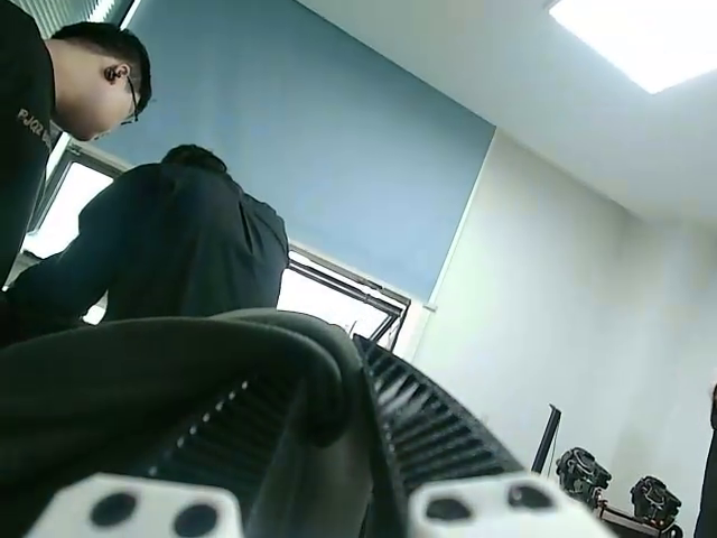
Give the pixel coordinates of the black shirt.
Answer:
[145,380]

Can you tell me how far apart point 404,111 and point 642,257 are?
1.70m

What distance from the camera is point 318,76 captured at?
2.37 m

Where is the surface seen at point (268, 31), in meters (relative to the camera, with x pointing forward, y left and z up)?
(2.291, 0.459, 1.072)

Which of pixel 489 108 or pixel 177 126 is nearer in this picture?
pixel 177 126

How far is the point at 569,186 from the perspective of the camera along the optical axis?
114.33 inches

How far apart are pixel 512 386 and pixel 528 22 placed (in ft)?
5.85

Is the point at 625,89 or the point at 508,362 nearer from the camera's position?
the point at 625,89

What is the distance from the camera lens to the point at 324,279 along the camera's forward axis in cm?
236.1

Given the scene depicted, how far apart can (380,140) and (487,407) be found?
1500 millimetres

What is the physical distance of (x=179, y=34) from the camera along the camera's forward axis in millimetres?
2155

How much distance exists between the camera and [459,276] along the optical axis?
265.7cm

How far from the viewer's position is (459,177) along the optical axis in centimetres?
263.2

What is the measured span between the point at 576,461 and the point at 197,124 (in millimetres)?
2059

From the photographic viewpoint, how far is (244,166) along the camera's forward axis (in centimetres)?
225.0

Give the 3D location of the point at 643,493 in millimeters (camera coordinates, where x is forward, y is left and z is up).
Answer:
(2118, -1145, -938)

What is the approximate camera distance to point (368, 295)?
2442mm
